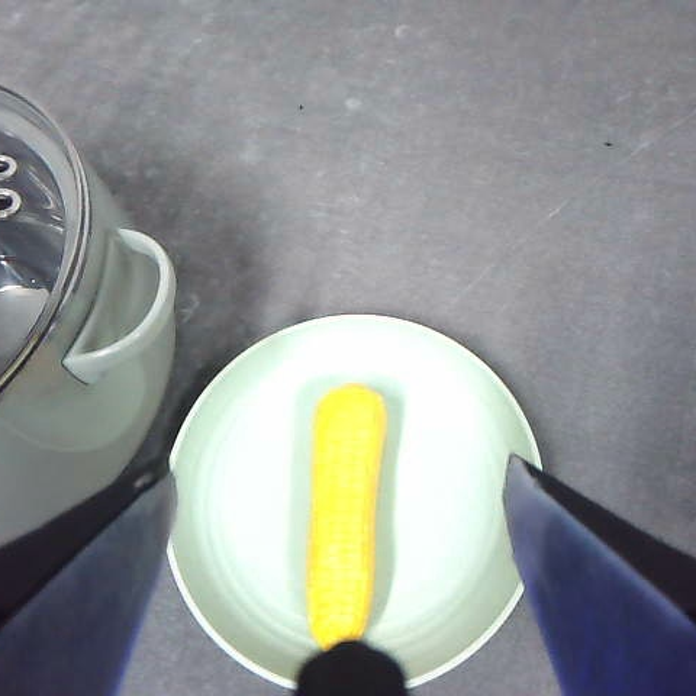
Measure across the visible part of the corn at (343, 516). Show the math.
Physical size ~ 3.2 cm
Endpoints: (311, 515), (374, 518)
Size in the image = sqrt((374 - 311)**2 + (518 - 515)**2) = 63 px
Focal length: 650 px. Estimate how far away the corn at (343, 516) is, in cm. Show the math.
Distance from the camera = focal length * physical size / size in the image = 650 * 3.2 / 63 = 33.0 cm
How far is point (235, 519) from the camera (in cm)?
36.5
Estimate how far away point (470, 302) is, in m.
0.417
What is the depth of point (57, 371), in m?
0.285
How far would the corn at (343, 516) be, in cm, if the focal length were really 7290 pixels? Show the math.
Distance from the camera = focal length * physical size / size in the image = 7290 * 3.2 / 63 = 370.3 cm
